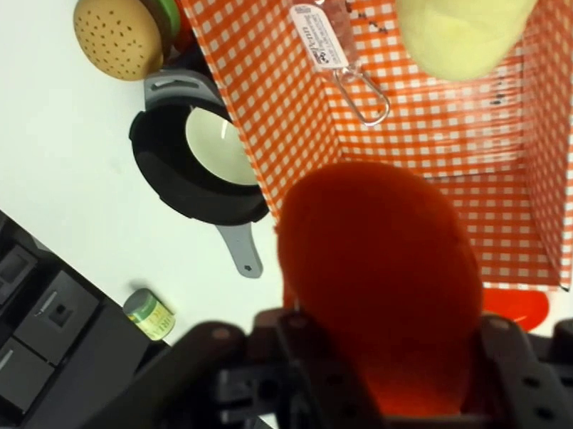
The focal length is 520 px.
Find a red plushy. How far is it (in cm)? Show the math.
Position in the image: (379, 274)
Opposite edges: (286, 299), (481, 280)
Apparent size = √((481 - 286)² + (299 - 280)²) = 196 px
Real size ≈ 5.0 cm
Depth = focal length × real size / apparent size = 520 × 5.0 / 196 = 13.3 cm
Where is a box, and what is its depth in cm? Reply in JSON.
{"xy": [500, 231], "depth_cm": 35.9}
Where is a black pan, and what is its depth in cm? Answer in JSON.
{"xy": [183, 181], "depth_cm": 42.4}
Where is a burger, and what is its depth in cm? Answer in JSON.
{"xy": [119, 31], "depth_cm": 34.5}
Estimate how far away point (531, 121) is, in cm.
32.3
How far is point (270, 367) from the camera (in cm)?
10.2
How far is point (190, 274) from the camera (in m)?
0.66
